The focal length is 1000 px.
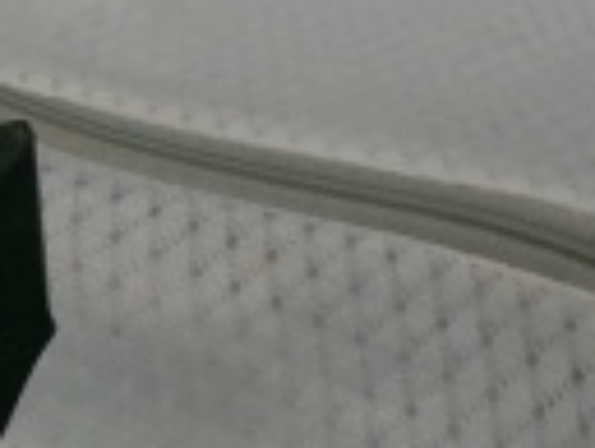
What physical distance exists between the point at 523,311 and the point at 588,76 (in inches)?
3.82

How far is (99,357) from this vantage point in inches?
6.35

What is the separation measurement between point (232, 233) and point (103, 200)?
2.4 centimetres

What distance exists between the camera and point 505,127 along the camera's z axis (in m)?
0.215

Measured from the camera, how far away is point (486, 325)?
147 mm

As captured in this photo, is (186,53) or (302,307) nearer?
(302,307)

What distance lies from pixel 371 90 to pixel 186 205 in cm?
7.2

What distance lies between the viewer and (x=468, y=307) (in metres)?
0.148

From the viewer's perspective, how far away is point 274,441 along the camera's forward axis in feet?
0.495

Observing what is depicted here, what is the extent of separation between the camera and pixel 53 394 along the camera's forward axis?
16.2 cm

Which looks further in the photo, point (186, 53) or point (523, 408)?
point (186, 53)

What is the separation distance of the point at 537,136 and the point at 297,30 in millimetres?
63

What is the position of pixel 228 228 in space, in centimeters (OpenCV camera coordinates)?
(-1.1, 0.1, 16.1)

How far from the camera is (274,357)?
153 millimetres

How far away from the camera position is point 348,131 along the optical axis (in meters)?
0.213

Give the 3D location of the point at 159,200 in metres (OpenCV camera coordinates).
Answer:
(-0.023, -0.004, 0.166)

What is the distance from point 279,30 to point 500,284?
0.109 metres

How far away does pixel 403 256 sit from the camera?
6.00 inches

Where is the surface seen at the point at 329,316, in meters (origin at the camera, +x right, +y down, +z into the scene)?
(0.005, 0.014, 0.152)

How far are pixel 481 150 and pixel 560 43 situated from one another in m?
0.043

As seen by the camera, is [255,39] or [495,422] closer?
[495,422]
